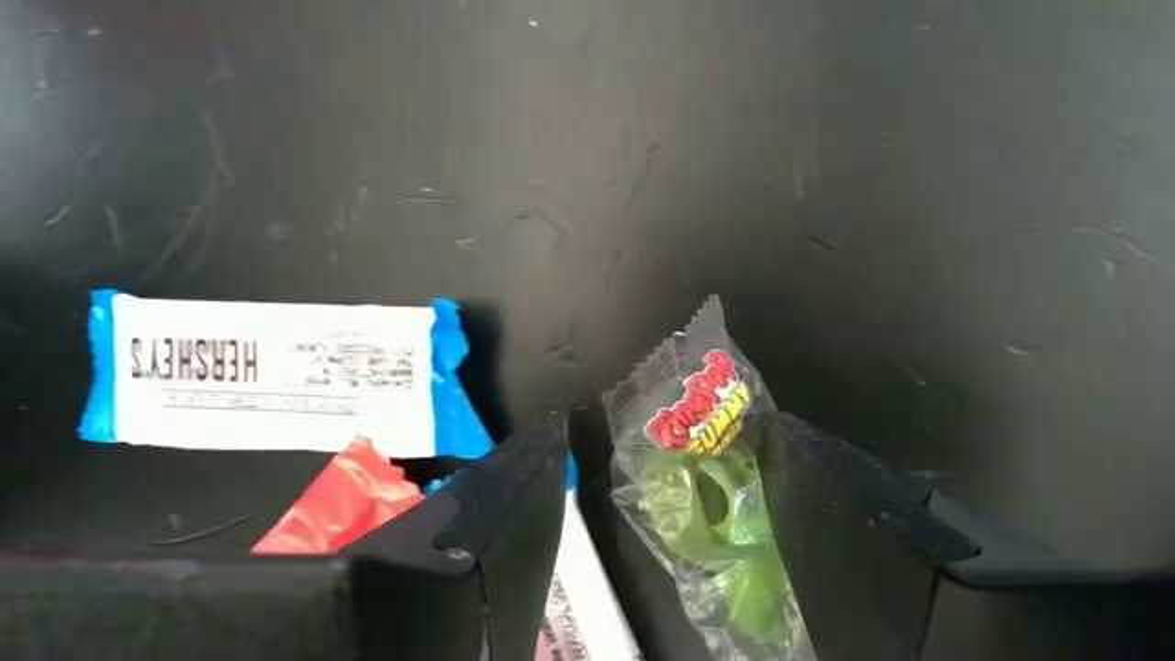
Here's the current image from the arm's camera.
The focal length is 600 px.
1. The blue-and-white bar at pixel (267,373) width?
32 millimeters
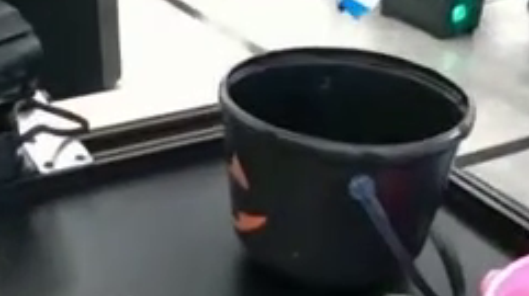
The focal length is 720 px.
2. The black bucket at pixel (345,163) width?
150 millimeters
